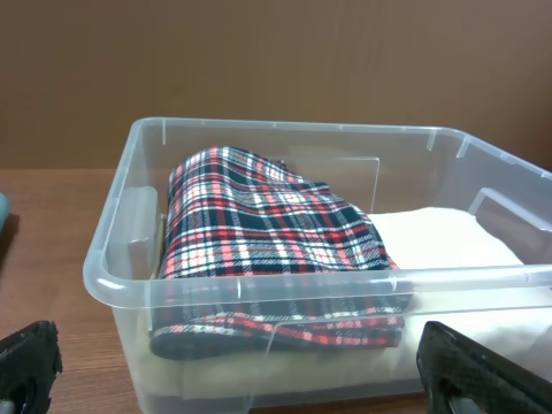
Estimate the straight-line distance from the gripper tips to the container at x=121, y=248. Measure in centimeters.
14.1 centimeters

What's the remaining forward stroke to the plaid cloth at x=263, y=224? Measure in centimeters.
17.9 centimeters

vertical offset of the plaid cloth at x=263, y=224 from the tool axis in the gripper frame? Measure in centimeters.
6.5 centimeters down

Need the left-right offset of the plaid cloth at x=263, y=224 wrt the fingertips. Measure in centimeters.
1.7 centimeters to the right

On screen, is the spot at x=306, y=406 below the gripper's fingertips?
yes

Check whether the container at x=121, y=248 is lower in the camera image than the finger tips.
no

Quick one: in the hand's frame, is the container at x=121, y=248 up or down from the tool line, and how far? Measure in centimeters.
4.5 centimeters down

